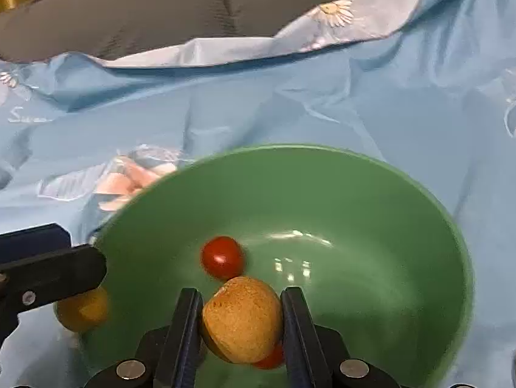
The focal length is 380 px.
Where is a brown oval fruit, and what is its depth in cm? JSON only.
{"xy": [241, 317], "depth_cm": 10.5}
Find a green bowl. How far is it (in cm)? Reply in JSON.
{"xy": [332, 223], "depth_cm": 27.2}
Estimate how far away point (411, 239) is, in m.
0.218
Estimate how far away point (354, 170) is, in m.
0.247
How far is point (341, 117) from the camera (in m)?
0.438
